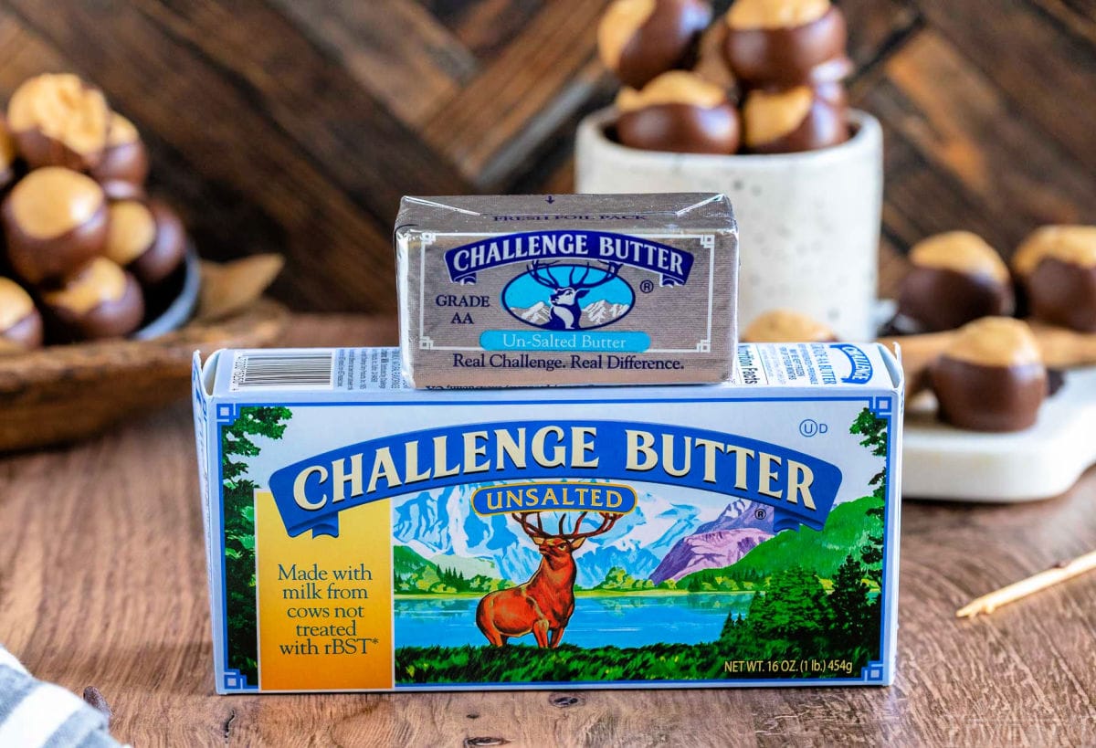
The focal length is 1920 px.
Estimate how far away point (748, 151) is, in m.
0.590
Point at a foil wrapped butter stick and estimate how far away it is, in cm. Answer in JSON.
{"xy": [565, 289], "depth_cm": 44.1}
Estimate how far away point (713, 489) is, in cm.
45.5
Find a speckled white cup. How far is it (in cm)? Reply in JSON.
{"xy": [773, 215], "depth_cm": 58.3}
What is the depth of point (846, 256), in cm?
60.1
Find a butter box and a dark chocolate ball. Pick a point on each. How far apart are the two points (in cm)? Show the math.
Butter box: at (550, 524), depth: about 45.6 cm
Dark chocolate ball: at (991, 376), depth: about 55.0 cm
Offset in the image plane: about 13.1 cm
Depth offset = 55.0 - 45.6 = 9.4 cm
Distance = sqrt(offset in the image plane^2 + depth offset^2) = sqrt(13.1^2 + 9.4^2) = 16.1 cm
